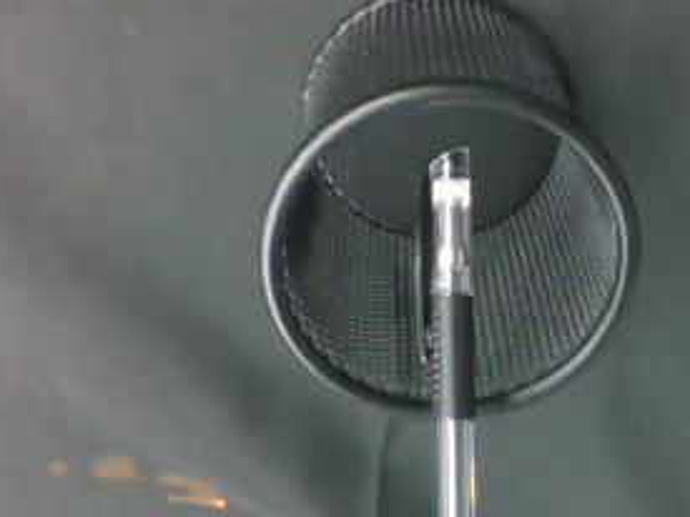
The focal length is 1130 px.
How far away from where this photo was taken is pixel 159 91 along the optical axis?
0.346 metres

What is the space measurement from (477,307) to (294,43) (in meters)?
0.094

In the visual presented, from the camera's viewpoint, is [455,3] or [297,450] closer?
[455,3]

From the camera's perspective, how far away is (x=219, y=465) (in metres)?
0.413

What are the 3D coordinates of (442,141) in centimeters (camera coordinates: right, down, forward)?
(3.0, -3.6, 34.6)

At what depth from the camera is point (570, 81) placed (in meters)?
0.339

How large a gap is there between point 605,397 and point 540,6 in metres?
0.144

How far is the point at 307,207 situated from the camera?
33.0cm

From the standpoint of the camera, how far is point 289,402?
39.9cm

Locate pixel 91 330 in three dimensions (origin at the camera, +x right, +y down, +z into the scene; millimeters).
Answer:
(-83, 24, 387)

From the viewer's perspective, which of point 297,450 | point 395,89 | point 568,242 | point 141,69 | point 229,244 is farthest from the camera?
point 297,450

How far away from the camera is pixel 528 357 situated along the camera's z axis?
299 mm

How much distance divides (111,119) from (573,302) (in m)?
0.150

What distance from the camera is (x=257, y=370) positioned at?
0.393m

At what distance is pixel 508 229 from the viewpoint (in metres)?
0.356

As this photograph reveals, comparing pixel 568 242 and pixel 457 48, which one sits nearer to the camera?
pixel 457 48

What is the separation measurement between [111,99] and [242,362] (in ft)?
0.326

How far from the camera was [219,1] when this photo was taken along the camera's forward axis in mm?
332

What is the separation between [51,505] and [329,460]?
0.102 metres

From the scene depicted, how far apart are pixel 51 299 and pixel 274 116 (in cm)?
9.9

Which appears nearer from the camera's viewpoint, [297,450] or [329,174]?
[329,174]

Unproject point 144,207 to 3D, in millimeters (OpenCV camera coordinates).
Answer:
(-62, -16, 365)

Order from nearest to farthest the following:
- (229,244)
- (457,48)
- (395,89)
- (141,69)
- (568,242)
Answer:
(395,89) → (457,48) → (568,242) → (141,69) → (229,244)
